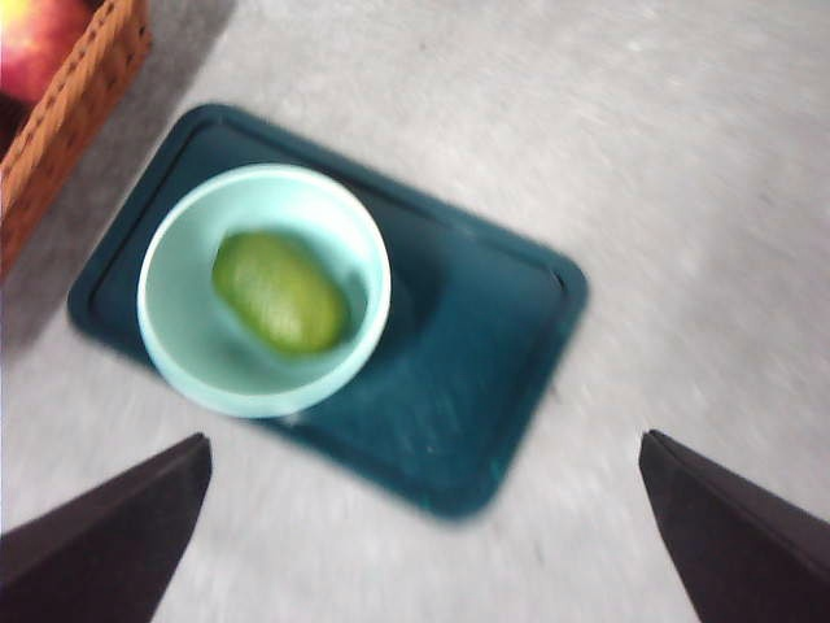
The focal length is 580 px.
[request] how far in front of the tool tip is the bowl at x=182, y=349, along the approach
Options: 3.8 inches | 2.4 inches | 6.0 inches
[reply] 6.0 inches
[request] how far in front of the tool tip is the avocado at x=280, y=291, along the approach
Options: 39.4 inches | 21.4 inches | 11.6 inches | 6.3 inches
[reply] 6.3 inches
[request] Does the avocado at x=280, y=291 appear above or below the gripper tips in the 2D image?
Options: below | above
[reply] above
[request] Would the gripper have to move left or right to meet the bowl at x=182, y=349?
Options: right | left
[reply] left
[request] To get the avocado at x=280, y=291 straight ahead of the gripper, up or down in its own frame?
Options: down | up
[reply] down
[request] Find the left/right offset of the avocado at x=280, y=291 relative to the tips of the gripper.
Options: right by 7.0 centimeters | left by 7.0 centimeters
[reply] left by 7.0 centimeters
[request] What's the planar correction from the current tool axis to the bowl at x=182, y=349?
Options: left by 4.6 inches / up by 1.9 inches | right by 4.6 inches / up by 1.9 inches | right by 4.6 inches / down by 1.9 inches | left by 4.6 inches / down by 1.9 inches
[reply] left by 4.6 inches / down by 1.9 inches
